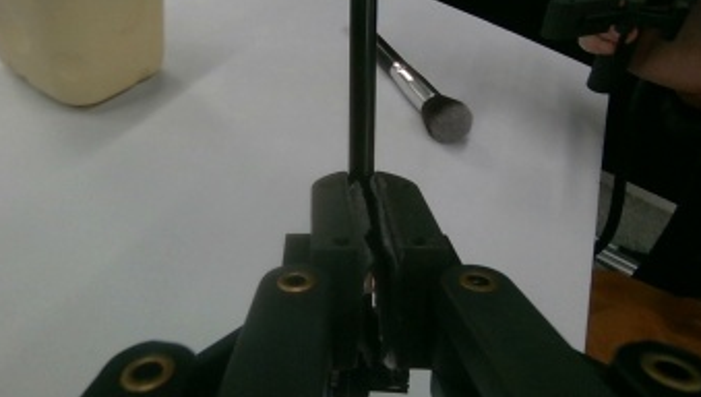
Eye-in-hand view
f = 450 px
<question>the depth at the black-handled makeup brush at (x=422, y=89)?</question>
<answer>0.356 meters.</answer>
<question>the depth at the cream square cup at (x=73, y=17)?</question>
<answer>0.219 meters.</answer>
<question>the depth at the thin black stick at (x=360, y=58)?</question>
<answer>0.102 meters.</answer>
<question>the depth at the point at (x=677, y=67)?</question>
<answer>0.341 meters.</answer>
